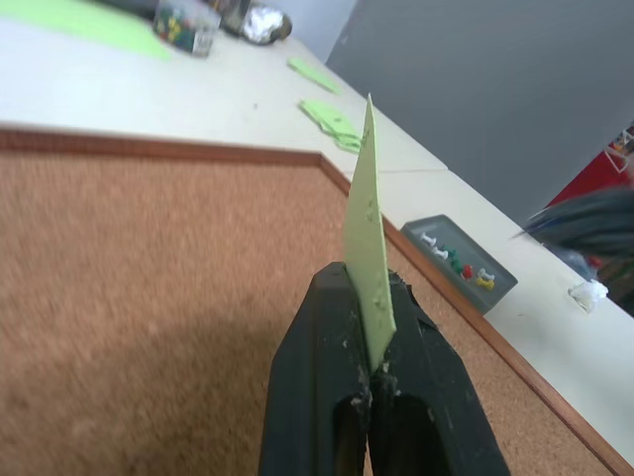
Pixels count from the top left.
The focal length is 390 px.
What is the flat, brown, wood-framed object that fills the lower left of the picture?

A cork board

Checking: how far is the grey tray at column 495, row 281 from my camera right now?

33.9cm

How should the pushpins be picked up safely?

By their plastic heads, avoiding the sharp points

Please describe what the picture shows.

A black gripper holds a piece of light green paper above a wood-framed cork board on a white surface, with a small grey tray of colourful pushpins to the right and other green papers and items in the background.

What is the distance between the camera and the point at column 138, row 198?

17.3cm

